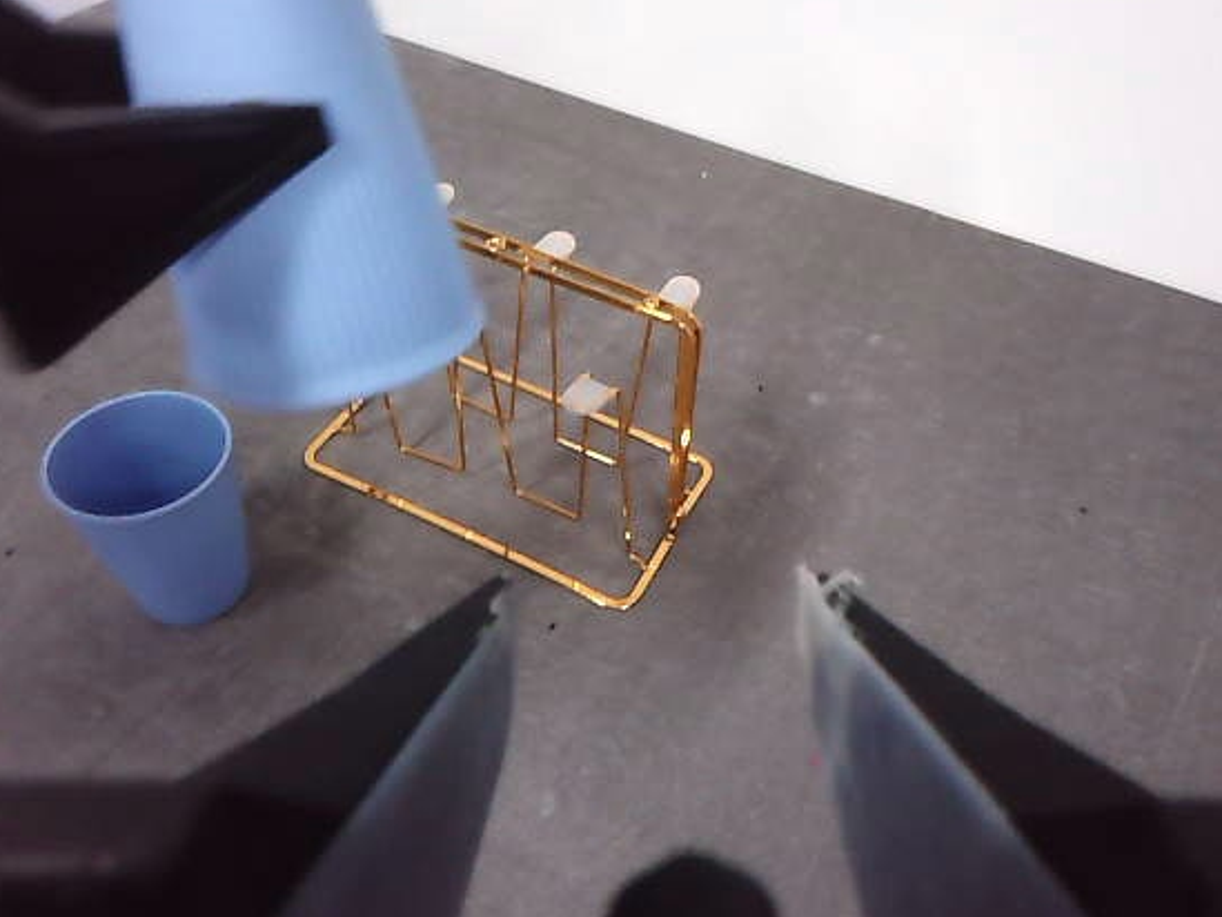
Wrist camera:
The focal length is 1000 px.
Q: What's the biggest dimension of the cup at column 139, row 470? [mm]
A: 117
